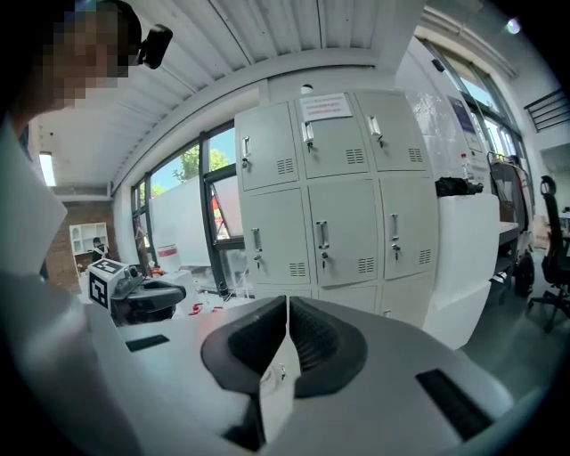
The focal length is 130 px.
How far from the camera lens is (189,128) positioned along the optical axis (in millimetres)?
1309

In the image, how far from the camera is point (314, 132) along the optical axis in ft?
1.69

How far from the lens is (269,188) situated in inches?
23.01

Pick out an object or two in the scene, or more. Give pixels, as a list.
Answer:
- white block counter [463, 258]

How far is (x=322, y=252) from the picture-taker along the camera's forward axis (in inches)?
20.78

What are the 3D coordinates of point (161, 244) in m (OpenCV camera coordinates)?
(-1.301, 0.165, 1.100)

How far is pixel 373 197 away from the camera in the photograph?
0.49m

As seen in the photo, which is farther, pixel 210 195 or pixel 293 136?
pixel 210 195

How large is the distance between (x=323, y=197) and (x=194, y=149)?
2.16 m

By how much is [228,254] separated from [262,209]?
1266mm

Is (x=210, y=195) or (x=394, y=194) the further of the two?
(x=210, y=195)

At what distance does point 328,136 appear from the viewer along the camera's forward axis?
19.94 inches

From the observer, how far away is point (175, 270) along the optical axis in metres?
1.21

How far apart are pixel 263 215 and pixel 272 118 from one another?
19.27 inches

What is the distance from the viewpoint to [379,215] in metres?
0.49

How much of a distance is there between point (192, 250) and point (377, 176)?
2218 mm

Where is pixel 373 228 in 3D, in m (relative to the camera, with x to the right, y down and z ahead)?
(0.362, -0.001, 0.498)

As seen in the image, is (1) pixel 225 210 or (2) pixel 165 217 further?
(2) pixel 165 217
